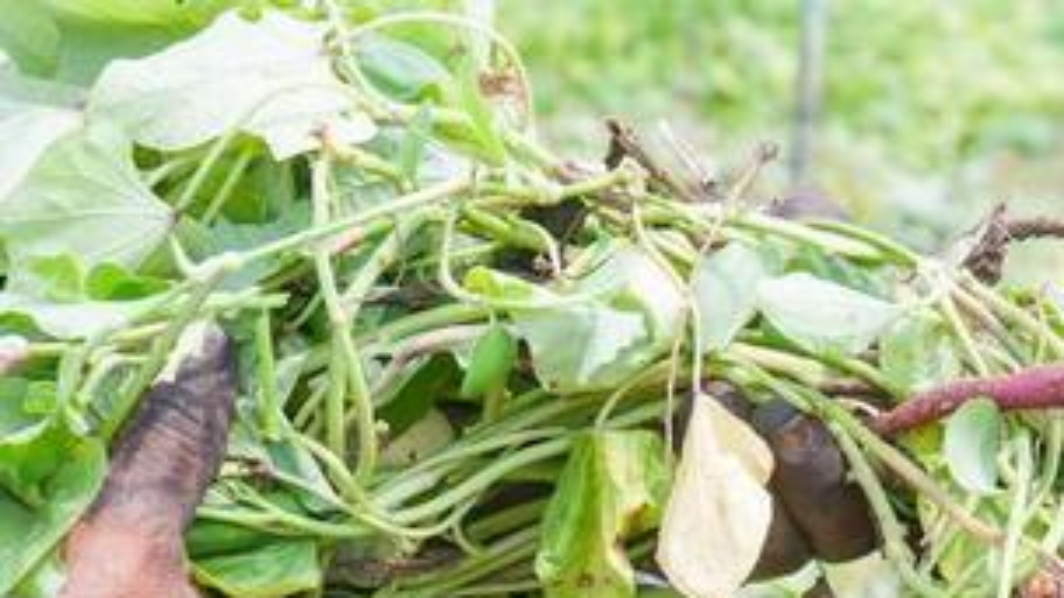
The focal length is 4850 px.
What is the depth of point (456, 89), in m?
1.562
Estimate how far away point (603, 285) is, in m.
1.518
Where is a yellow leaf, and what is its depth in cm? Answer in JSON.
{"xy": [715, 508], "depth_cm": 151.7}
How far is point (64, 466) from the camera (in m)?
1.510
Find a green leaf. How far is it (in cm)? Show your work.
Position in the image: (232, 89)
Endpoints: (92, 92), (344, 89)
Span in the image = sqrt((344 - 92)**2 + (92 - 89)**2) = 252 px
Real span ~ 8.1 cm
Depth = focal length * real span / span in the image = 4850 * 8.1 / 252 = 155.9 cm
